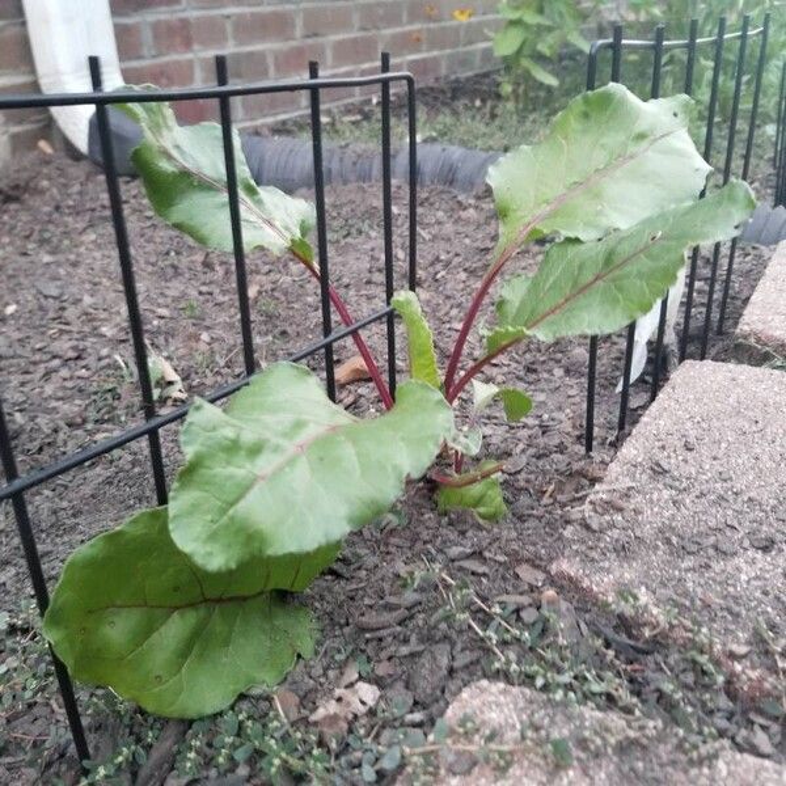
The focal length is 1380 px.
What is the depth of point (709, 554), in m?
1.031
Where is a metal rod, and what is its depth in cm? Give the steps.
Location: (129, 284)
Edges: (93, 56), (164, 501)
Apparent span = sqrt((164 - 93)^2 + (501 - 56)^2) = 451 px
Actual span: about 28.7 cm
Depth = focal length * actual span / apparent span = 1380 * 28.7 / 451 = 87.8 cm
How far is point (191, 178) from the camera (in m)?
1.043
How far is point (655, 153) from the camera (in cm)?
108.4
